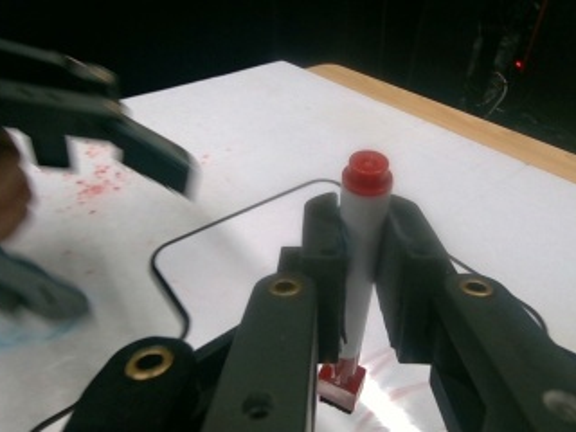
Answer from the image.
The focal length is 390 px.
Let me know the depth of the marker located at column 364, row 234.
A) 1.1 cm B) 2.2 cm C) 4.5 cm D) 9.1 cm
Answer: D) 9.1 cm
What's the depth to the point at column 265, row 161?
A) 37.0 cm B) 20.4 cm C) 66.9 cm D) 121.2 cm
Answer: A) 37.0 cm
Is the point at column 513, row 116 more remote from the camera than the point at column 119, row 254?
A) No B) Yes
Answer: B) Yes
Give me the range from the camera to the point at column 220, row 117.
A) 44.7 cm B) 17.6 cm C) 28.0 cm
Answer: A) 44.7 cm
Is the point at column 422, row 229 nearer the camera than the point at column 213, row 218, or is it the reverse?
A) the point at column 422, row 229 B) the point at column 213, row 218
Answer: A) the point at column 422, row 229
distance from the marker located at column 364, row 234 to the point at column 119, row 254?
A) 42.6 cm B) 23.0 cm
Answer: B) 23.0 cm
